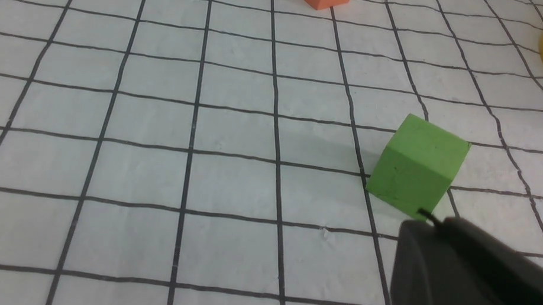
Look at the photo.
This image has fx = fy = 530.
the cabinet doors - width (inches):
no cabinet doors in view
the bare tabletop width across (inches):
bare tabletop not found
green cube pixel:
(418, 165)
